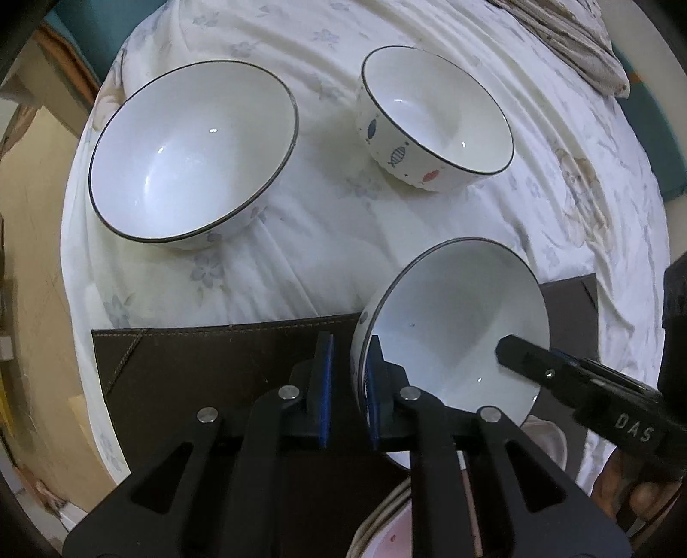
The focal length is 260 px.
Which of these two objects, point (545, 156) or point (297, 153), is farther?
point (545, 156)

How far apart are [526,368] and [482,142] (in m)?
0.15

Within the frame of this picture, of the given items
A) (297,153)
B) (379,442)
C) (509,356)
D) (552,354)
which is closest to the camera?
(379,442)

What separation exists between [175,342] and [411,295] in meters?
0.14

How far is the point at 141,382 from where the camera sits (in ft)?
0.38

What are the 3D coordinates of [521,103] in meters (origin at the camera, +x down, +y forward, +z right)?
(-0.209, 0.215, 0.213)

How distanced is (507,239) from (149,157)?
0.27 m

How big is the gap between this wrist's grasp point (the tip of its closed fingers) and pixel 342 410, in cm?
4.6

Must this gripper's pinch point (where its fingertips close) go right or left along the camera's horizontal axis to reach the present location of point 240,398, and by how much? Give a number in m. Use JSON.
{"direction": "left", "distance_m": 0.060}

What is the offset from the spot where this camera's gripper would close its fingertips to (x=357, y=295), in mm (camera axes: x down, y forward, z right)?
(-23, 24, 7)

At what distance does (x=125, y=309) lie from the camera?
12.1cm

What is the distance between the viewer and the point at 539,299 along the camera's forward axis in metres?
0.11

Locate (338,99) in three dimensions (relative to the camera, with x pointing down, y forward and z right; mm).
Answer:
(-133, 168, -5)

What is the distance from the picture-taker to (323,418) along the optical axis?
0.224 feet

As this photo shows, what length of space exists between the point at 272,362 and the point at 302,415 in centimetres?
7.5

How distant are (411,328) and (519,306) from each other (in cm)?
6.3

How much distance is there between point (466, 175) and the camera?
129 millimetres

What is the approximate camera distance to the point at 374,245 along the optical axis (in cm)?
16.1

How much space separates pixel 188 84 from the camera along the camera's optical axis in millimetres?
104

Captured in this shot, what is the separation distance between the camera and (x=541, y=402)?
6.95 inches

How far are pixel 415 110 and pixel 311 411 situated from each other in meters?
0.22

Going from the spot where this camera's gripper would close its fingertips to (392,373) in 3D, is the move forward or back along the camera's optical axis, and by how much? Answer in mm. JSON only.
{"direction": "back", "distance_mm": 49}

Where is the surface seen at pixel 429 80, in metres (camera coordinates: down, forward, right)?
(-0.148, 0.153, 0.064)

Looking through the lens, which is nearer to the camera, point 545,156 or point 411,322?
point 411,322

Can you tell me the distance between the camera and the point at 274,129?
0.402ft

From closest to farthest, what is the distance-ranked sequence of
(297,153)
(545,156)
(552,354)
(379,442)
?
1. (379,442)
2. (552,354)
3. (297,153)
4. (545,156)

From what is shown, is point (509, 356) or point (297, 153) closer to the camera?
point (509, 356)
